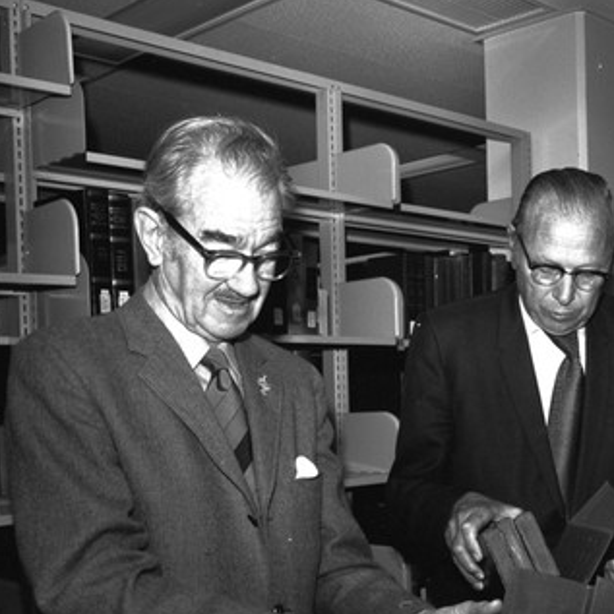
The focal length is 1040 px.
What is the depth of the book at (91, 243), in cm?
278.5
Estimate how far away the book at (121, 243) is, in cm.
283.4
